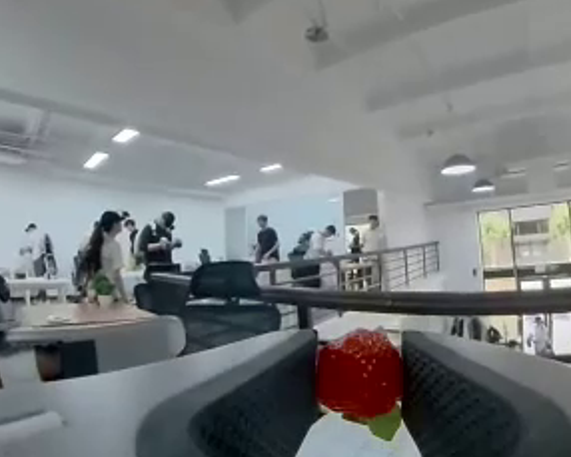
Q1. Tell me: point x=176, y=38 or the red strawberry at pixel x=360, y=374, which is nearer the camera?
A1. red strawberry at pixel x=360, y=374

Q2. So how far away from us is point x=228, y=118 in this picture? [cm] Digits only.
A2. 291.6

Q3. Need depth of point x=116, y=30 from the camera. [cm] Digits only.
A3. 203.8

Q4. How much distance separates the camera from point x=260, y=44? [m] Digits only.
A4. 3.112

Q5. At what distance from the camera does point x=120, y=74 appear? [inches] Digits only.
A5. 83.8

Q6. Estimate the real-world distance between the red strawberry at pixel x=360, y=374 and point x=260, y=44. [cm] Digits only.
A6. 370.7

